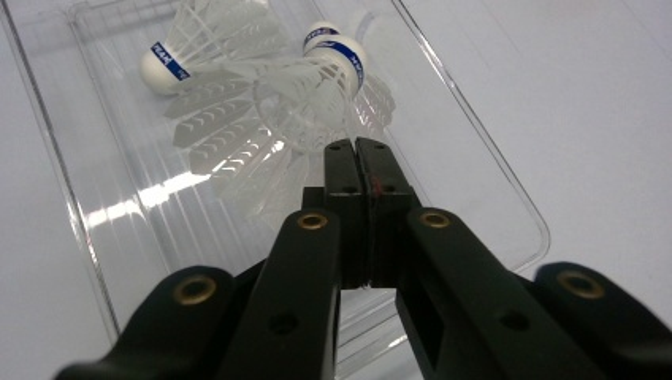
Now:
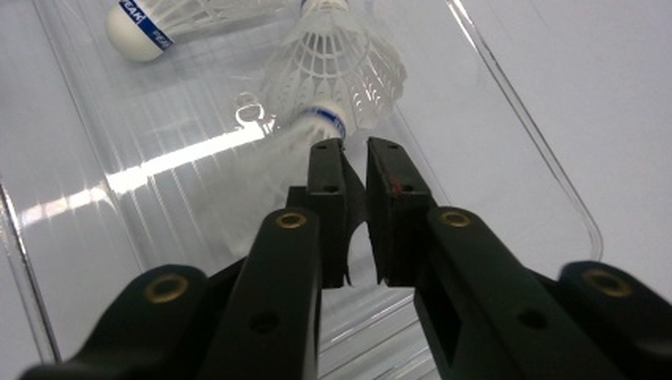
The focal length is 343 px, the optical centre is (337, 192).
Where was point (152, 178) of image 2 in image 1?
[176, 194]
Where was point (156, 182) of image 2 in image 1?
[179, 197]
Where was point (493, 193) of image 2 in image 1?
[472, 203]
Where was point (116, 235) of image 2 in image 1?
[146, 241]
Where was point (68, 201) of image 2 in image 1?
[107, 213]
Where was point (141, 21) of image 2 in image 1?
[169, 62]
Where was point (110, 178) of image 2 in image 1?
[141, 193]
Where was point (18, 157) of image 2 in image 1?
[66, 177]
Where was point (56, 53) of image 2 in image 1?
[97, 89]
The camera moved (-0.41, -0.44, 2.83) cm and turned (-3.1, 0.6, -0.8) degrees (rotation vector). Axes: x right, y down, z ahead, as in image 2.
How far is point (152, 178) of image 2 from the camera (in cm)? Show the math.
In image 1: (176, 194)
Lens distortion: small
With the camera's turn undone = (176, 194) rotated by (3.1, -0.6, 0.8) degrees = (171, 173)
Shift in x = 171 - 152 = 19 px
Pixels from centre = 171 - 337 = -166 px
Depth = (focal length · move right - pixels from centre · move ahead) / shift = (343 · (-0.41) - (-166) · 2.83) / 19 = (-140.63 - (-469.78)) / 19 = 329.15 / 19 = 17.3 cm
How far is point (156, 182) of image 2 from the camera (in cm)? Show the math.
In image 1: (179, 197)
Lens distortion: small
With the camera's turn undone = (179, 197) rotated by (3.1, -0.6, 0.8) degrees = (175, 176)
Shift in x = 175 - 156 = 19 px
Pixels from centre = 175 - 337 = -162 px
Depth = (focal length · move right - pixels from centre · move ahead) / shift = (343 · (-0.41) - (-162) · 2.83) / 19 = (-140.63 - (-458.46)) / 19 = 317.83 / 19 = 16.7 cm
